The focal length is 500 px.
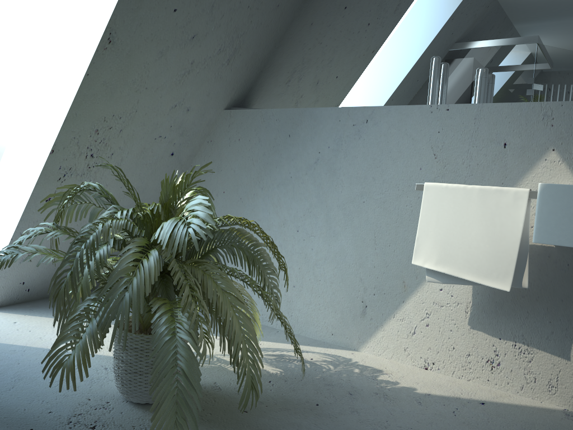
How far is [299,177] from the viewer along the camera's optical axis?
2678 mm

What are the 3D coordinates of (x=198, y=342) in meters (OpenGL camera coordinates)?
(-0.25, -0.36, -1.40)

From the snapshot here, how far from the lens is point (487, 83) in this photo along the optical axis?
218 cm

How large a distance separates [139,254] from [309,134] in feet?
4.41

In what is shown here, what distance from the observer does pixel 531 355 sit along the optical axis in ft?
6.78

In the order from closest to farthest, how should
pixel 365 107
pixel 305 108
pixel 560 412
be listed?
pixel 560 412 < pixel 365 107 < pixel 305 108

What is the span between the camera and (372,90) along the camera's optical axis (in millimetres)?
2552

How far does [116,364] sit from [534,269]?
5.55 feet

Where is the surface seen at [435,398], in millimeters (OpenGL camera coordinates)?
(605, -746, -2019)

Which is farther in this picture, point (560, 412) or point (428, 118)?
point (428, 118)

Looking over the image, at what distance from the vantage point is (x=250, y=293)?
2.89 m

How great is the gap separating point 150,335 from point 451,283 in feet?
4.01

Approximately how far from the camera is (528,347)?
2072 mm

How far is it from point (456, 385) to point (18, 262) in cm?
234

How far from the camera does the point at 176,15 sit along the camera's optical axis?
2274 millimetres

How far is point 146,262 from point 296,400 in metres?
0.85

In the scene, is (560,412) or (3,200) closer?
(560,412)

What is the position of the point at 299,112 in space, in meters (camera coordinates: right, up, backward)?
(0.07, 0.55, -2.67)

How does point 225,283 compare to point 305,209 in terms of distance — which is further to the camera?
point 305,209

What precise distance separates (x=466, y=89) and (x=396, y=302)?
3.45 ft

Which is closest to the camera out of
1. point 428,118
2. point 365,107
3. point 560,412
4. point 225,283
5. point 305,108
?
point 225,283

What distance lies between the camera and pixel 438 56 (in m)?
2.28

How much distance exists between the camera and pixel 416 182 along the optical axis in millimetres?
2317
